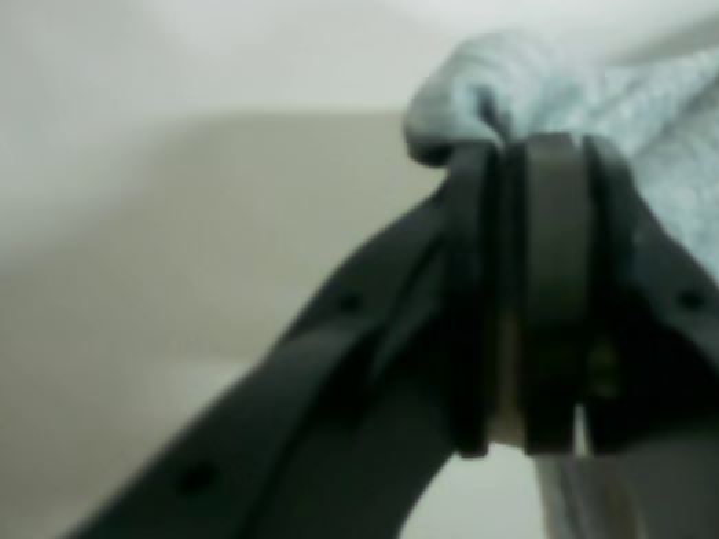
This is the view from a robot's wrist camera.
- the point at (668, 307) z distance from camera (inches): 3
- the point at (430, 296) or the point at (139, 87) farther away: point at (139, 87)
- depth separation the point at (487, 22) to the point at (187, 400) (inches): 2
